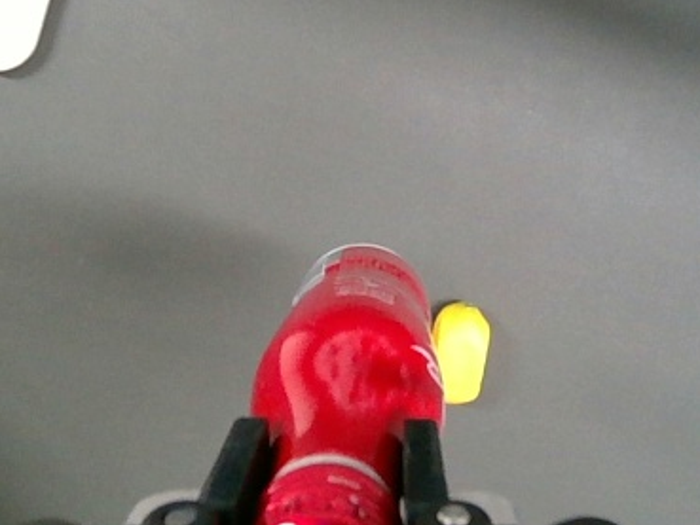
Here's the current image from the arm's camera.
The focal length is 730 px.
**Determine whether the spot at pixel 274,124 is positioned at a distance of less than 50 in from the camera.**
yep

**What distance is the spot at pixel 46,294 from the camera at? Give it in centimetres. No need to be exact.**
62 cm or so.

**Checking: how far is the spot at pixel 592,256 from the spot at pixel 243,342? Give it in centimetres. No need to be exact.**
approx 30 cm

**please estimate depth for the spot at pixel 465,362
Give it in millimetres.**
About 572 mm from the camera.

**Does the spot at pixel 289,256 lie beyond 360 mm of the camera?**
yep

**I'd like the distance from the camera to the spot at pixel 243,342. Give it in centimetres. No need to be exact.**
It's about 62 cm away.

